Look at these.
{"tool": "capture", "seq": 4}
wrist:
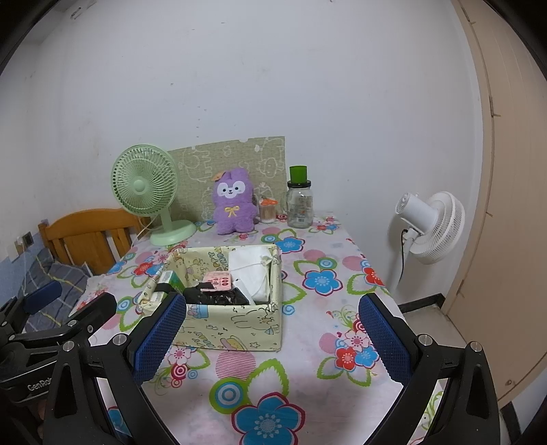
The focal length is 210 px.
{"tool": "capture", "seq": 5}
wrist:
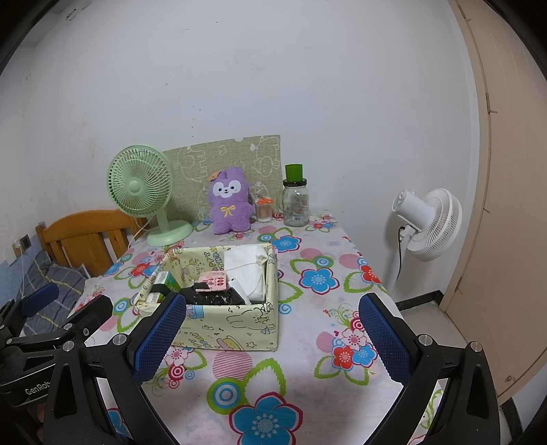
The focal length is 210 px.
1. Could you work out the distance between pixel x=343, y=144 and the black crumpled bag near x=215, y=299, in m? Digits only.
0.685
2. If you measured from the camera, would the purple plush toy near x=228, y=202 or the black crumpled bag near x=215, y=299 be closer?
black crumpled bag
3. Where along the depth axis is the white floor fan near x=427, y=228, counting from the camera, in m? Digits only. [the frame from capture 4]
0.617
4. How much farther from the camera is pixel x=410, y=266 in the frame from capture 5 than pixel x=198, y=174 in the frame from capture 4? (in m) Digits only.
0.234
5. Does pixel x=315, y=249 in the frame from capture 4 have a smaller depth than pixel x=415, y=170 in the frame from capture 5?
yes
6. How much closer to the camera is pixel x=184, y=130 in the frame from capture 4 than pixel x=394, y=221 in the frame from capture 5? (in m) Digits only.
0.182
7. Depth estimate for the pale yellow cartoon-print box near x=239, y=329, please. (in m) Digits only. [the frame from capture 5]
0.249
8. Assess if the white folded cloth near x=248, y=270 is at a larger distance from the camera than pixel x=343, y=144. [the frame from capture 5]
no
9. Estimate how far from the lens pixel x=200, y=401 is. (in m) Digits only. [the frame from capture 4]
0.202
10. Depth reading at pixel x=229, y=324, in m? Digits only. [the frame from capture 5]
0.245
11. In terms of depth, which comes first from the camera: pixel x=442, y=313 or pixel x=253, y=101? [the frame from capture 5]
pixel x=253, y=101
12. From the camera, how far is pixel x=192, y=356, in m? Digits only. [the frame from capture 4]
0.270
